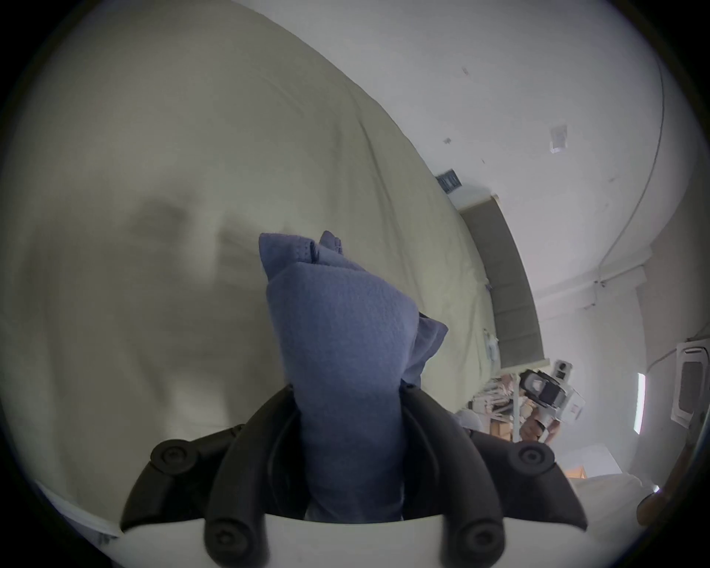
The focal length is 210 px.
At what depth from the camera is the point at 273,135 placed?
0.166 metres

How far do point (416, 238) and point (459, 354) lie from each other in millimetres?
288

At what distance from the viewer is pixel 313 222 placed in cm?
18.2

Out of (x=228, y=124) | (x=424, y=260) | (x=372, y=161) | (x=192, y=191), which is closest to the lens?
(x=192, y=191)

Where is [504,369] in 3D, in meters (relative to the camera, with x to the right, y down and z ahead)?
(0.849, 0.484, 0.937)

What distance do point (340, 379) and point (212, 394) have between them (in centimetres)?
7.6

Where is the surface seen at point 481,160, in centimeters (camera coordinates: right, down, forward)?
(80.2, -79.2, 102.4)

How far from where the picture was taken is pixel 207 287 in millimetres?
102

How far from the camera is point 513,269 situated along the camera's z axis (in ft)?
3.456

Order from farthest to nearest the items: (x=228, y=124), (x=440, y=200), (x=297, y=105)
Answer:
(x=440, y=200) > (x=297, y=105) > (x=228, y=124)

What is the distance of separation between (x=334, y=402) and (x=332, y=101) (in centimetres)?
46.2

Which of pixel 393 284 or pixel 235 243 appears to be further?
pixel 393 284

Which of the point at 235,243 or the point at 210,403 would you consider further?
the point at 235,243

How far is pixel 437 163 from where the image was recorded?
3.564 feet

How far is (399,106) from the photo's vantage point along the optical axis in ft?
2.479

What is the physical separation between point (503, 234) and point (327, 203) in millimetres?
1398

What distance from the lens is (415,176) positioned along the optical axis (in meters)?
0.579

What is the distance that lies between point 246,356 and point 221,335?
0.019 metres

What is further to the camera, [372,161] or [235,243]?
[372,161]

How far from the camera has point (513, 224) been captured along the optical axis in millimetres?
1614

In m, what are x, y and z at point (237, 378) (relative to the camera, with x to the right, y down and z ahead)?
(-0.067, 0.053, 0.101)

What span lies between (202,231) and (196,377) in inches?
3.34

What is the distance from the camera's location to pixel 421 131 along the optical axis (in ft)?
2.910
